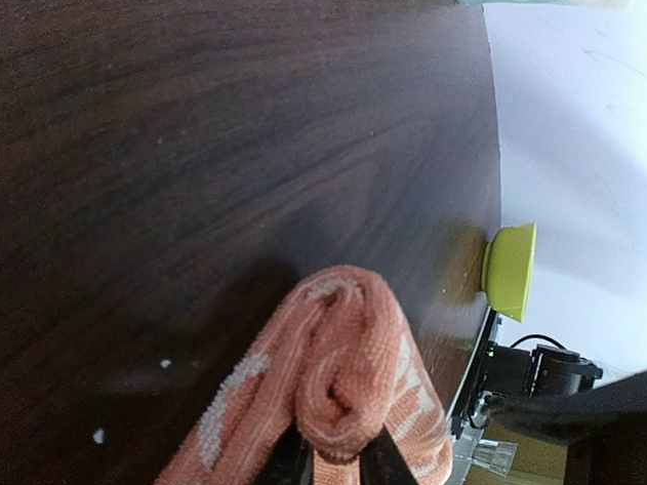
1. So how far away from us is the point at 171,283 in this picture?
Approximately 0.065 metres.
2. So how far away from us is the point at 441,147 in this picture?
Approximately 0.191 metres.
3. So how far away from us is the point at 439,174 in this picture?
Approximately 0.191 metres.
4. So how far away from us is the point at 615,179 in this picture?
Approximately 0.354 metres.
